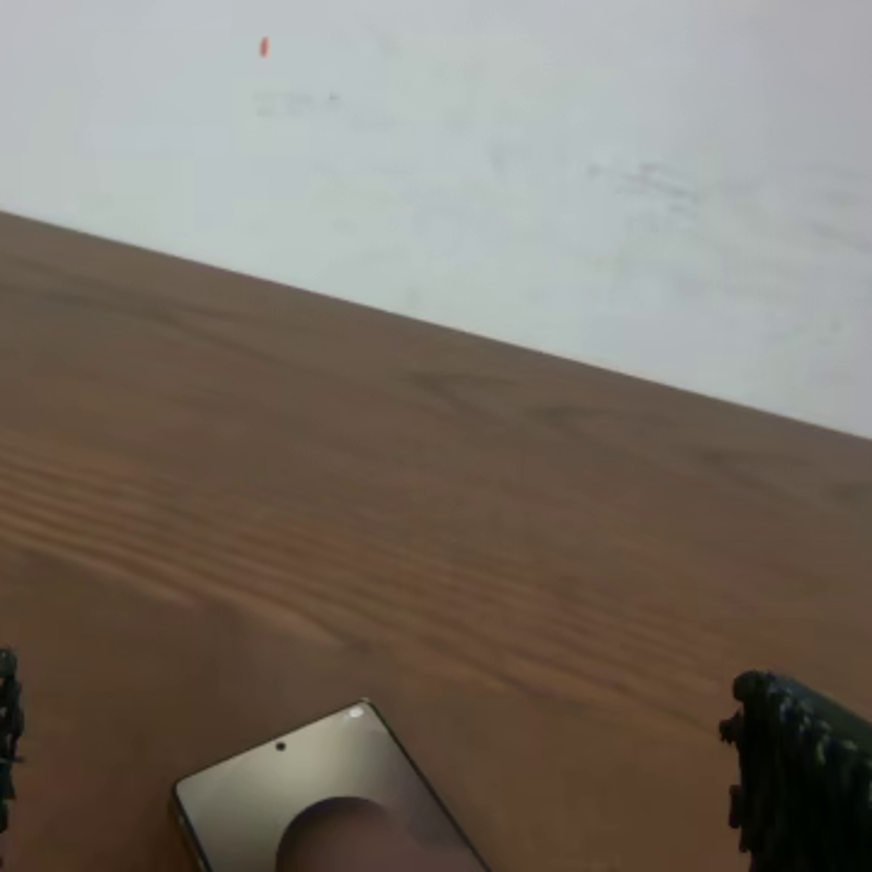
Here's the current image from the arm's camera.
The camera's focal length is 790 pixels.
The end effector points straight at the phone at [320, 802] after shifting 2.3 cm left and 14.4 cm down.
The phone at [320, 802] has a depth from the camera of 25.2 cm.
